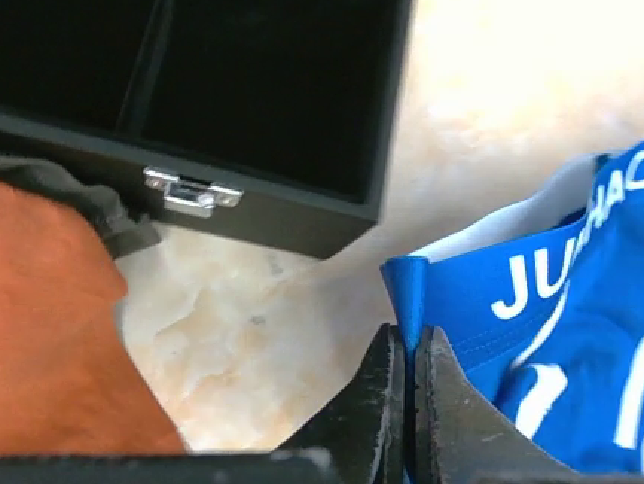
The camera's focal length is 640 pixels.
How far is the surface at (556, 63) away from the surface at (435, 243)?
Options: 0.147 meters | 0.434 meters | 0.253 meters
0.147 meters

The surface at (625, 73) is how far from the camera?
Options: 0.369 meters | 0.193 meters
0.369 meters

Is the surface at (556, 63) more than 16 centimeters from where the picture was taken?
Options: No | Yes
Yes

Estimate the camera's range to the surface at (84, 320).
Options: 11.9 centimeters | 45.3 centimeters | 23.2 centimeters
23.2 centimeters

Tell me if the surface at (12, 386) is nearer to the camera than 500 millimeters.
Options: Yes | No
Yes

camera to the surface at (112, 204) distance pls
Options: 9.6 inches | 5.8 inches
9.6 inches

